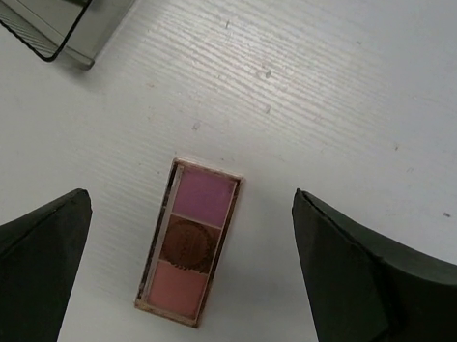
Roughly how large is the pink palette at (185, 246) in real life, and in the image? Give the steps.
Real size ~ 10.6 cm
Opposite edges: (165, 317), (208, 169)
Size in pixels = sqrt((208 - 165)**2 + (317 - 169)**2) = 154 px
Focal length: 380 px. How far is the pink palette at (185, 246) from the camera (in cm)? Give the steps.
Distance = focal length * real size / size in pixels = 380 * 10.6 / 154 = 26.2 cm
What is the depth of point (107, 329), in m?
0.265
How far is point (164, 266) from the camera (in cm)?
25.2
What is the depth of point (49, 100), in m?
0.258
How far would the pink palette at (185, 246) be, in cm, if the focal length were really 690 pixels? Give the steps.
Distance = focal length * real size / size in pixels = 690 * 10.6 / 154 = 47.5 cm
